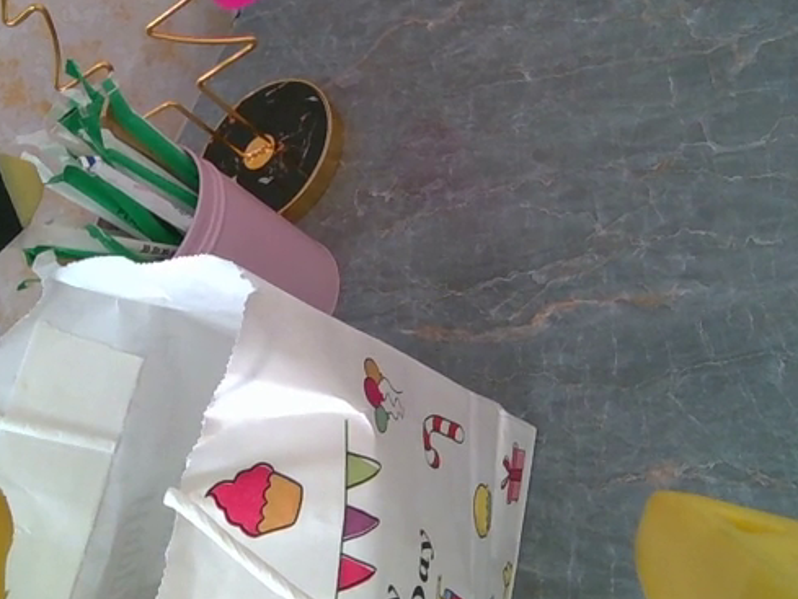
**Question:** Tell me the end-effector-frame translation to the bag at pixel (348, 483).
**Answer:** Right: 0.7 centimeters, down: 6.8 centimeters, forward: 7.9 centimeters

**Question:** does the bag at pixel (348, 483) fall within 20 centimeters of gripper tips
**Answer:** Yes

